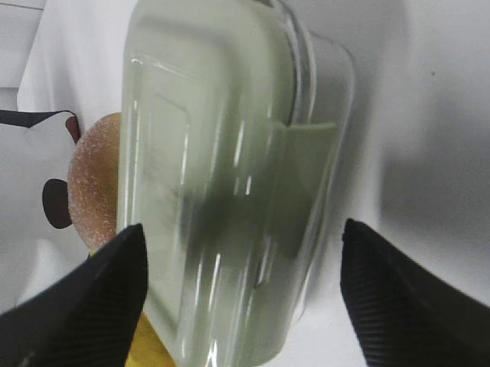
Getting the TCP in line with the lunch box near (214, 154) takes 1cm left and 3cm up.
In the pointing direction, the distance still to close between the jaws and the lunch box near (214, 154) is 1cm.
